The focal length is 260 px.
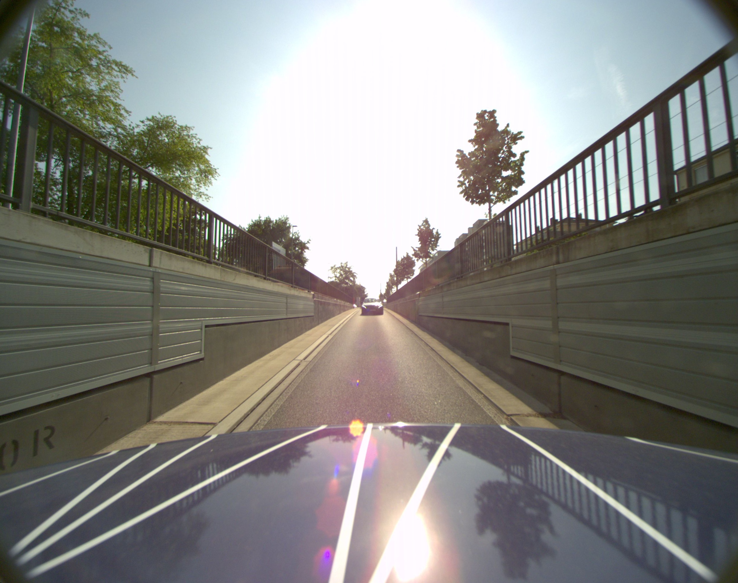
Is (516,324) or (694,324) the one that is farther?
(516,324)

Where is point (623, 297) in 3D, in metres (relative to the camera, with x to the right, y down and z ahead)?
(2.20, 0.03, 2.25)

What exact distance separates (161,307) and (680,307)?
5070mm

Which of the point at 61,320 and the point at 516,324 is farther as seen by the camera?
the point at 516,324

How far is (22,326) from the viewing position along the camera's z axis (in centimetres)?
198

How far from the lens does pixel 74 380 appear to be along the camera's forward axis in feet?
7.64

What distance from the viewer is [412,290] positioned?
15366 mm

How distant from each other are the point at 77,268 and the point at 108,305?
425 millimetres

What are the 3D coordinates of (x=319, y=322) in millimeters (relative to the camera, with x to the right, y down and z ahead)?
(-2579, 1397, 13109)

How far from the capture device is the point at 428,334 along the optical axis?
32.4ft

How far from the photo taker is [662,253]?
1.98m

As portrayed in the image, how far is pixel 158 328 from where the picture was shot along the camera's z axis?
324cm

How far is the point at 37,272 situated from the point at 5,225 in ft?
1.39

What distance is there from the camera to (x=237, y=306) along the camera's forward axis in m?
5.14

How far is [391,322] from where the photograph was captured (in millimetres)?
15638

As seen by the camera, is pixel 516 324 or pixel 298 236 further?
pixel 298 236

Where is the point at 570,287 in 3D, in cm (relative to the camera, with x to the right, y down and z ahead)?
(218, -7, 283)

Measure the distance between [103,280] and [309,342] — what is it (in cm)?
668

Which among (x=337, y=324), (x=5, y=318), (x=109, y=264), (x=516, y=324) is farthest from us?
(x=337, y=324)

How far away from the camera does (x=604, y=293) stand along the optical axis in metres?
2.42

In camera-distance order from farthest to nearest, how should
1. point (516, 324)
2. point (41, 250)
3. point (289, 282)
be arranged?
point (289, 282), point (516, 324), point (41, 250)

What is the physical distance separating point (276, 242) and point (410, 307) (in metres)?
33.5

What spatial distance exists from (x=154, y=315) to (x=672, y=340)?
5.02 metres
